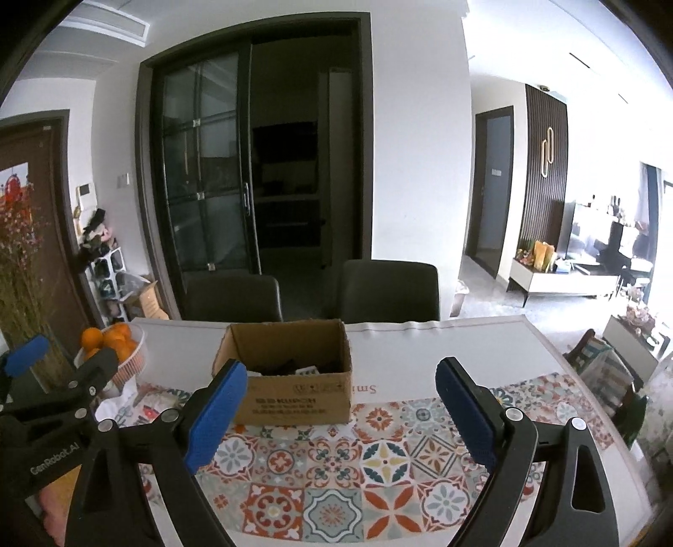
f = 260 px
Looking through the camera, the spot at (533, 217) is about 7 feet away.
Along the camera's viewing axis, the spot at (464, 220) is 5 feet out.
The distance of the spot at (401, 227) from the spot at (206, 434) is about 5 feet.
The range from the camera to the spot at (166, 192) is 5 feet.
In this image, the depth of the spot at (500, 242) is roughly 9 feet.
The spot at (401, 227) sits 5 feet from the camera.
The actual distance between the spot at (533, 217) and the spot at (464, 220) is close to 5 feet.
